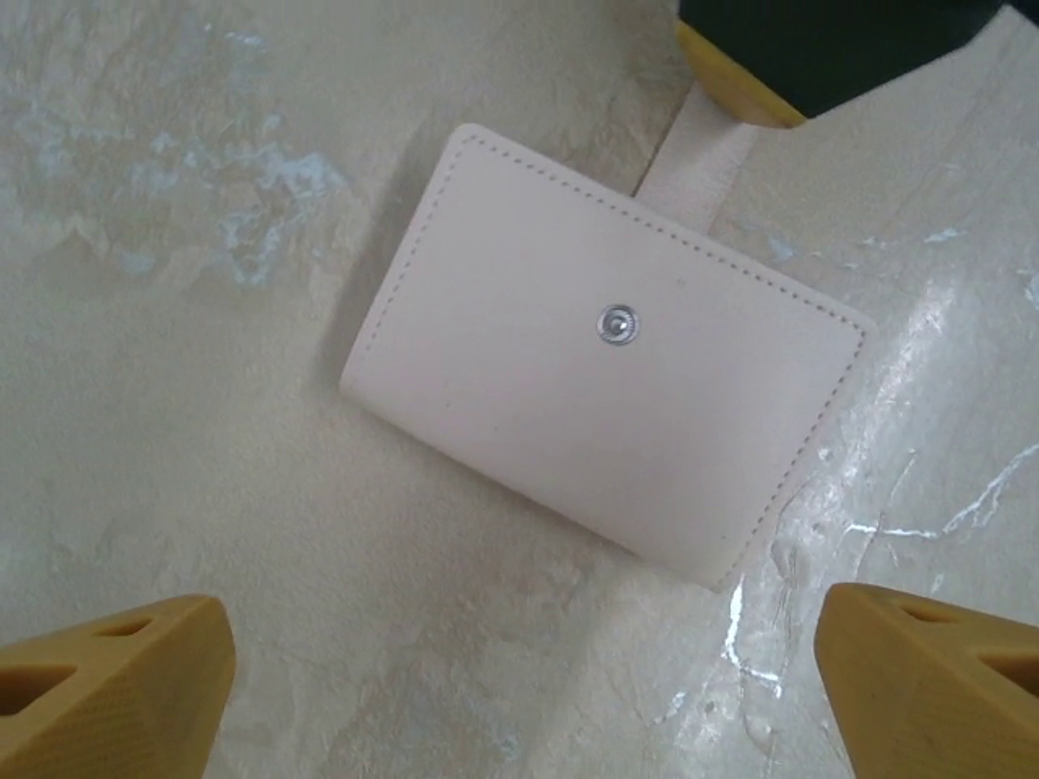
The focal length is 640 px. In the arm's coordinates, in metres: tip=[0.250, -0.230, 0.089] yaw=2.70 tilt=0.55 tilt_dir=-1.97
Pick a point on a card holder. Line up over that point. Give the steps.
Card holder: pixel (601, 390)
Where the gripper would land: (525, 542)
Offset right in the image: about 0.018 m
Offset up in the image: about 0.037 m
Image right, in the arm's axes = (cos(yaw), sin(yaw)) = (cos(2.70), sin(2.70)) = (-0.904, 0.427)
Image up, in the arm's axes = (-sin(yaw), cos(yaw)) = (-0.427, -0.904)
Move = offset right * image right + offset up * image up = 0.018 * (-0.904, 0.427) + 0.037 * (-0.427, -0.904) = (-0.032, -0.026) m
New position = tip + move = (0.250, -0.230) + (-0.032, -0.026) = (0.218, -0.256) m
Distance to move = sqrt((-0.032)^2 + (-0.026)^2) = 0.041 m
Lined up to begin with (within 0.02 m)? 0.041 >= 0.02, so no
